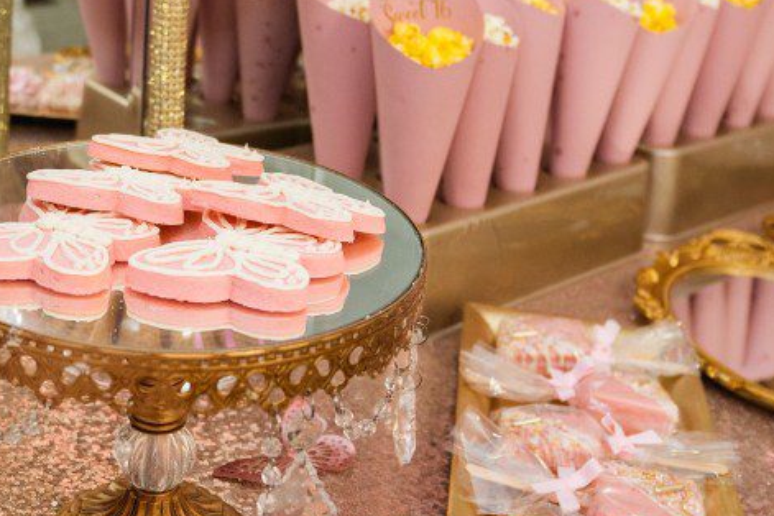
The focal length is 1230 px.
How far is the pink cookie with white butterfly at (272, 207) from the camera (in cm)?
73.7
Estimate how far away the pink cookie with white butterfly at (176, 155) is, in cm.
78.9
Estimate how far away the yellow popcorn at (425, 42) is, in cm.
105.7
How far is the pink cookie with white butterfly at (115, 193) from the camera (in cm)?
73.2
